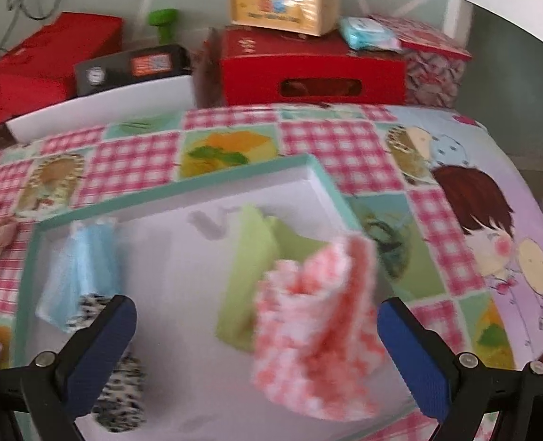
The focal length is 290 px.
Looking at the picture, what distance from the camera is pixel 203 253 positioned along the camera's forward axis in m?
0.238

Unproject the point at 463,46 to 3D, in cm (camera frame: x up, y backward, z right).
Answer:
(42.5, -50.4, 49.0)

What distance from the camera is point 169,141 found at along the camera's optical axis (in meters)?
0.333

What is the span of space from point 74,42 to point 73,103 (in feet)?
0.564

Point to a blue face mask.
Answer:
(87, 272)

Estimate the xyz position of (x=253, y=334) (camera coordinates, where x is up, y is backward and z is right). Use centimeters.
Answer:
(-7.6, -18.1, -1.1)

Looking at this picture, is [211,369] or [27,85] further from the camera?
[27,85]

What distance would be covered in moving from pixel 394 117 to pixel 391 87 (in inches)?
5.31

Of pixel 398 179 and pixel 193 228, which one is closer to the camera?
pixel 193 228

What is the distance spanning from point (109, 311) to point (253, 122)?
31.1 centimetres

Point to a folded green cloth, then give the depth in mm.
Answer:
(249, 258), 217 mm

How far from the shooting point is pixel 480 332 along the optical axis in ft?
0.600

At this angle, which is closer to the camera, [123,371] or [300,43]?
[123,371]

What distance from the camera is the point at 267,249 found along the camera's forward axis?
22.0 centimetres

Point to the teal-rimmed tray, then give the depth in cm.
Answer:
(299, 163), 27.5 cm

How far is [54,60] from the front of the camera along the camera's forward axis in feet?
1.178

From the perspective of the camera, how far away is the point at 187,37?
579mm

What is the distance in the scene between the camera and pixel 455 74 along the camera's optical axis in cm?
48.7

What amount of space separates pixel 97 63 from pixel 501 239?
0.595m

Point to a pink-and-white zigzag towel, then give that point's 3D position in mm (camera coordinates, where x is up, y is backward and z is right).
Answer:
(315, 333), at (-56, -136, 22)

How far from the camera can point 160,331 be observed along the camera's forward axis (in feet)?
0.638

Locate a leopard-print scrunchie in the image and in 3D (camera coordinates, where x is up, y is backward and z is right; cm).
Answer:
(120, 392), at (-10.2, -13.1, -8.7)
